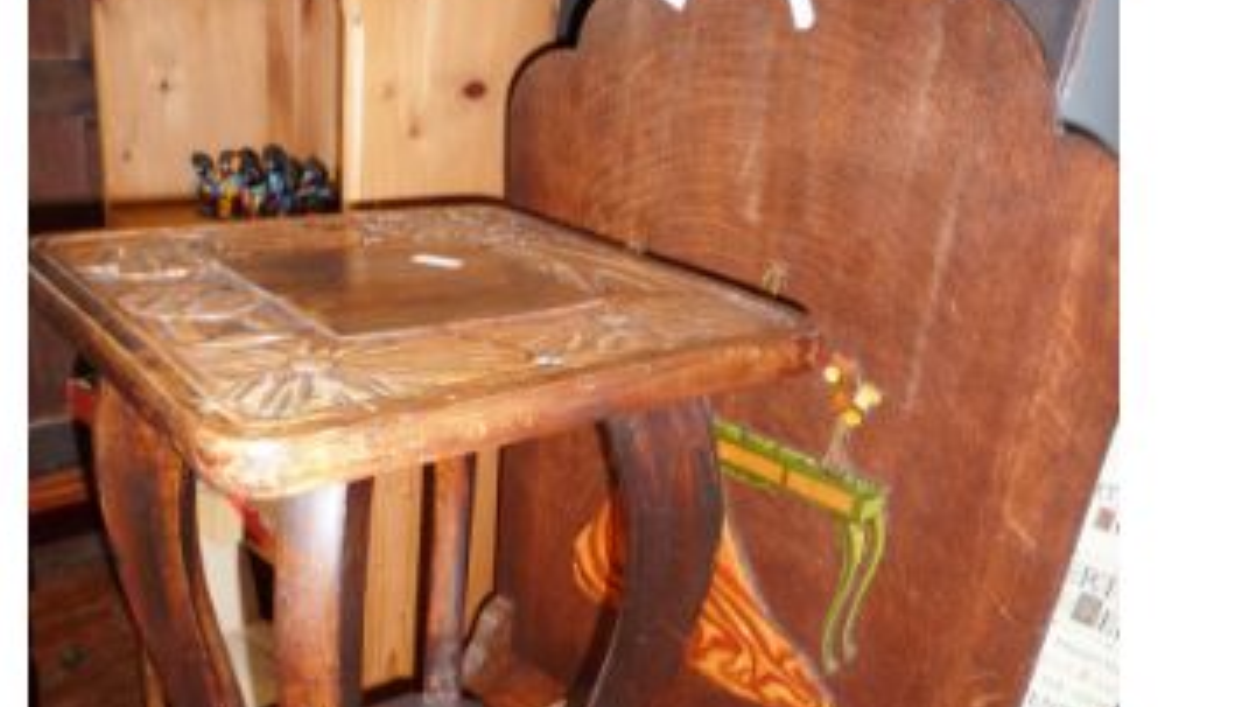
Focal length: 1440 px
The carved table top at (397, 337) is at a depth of 0.783 m.
